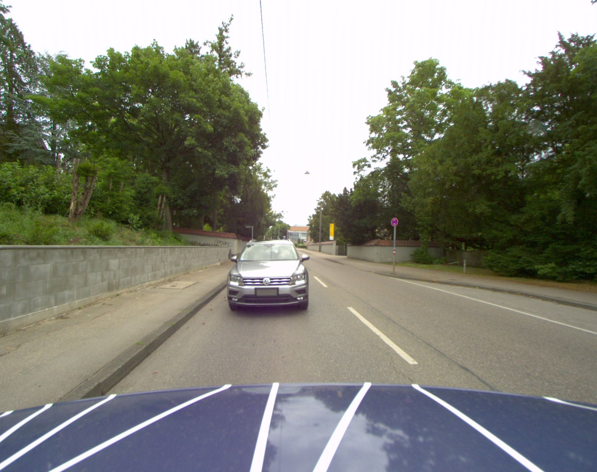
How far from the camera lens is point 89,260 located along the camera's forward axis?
17.3ft

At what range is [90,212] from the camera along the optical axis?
10.4m

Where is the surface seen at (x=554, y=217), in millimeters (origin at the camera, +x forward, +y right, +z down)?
(13138, 11249, -807)

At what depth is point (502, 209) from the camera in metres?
14.4

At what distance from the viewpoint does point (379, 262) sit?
23913mm

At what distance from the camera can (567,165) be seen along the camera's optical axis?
44.3 ft

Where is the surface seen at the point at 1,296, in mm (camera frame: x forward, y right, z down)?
(3449, -4208, 850)

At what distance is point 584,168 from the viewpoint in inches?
398

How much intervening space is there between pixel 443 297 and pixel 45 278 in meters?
10.2

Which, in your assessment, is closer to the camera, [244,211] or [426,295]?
[426,295]

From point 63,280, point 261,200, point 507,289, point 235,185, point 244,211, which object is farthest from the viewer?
point 261,200

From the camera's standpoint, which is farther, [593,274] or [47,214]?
[593,274]

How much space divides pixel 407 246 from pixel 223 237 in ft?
52.6

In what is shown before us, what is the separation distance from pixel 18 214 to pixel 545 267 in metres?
19.9

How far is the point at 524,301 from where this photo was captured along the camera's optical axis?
9.11 metres

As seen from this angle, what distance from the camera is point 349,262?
23993mm

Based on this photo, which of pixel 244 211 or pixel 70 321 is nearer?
pixel 70 321

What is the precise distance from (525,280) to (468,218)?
4668 mm

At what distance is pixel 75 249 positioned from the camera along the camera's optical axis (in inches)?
260

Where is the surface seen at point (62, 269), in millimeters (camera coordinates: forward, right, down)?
(4557, -4298, 596)

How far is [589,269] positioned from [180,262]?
54.8 ft

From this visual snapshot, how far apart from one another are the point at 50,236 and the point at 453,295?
11.7 meters

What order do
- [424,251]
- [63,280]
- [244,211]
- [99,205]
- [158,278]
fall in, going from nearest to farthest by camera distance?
1. [63,280]
2. [158,278]
3. [99,205]
4. [424,251]
5. [244,211]
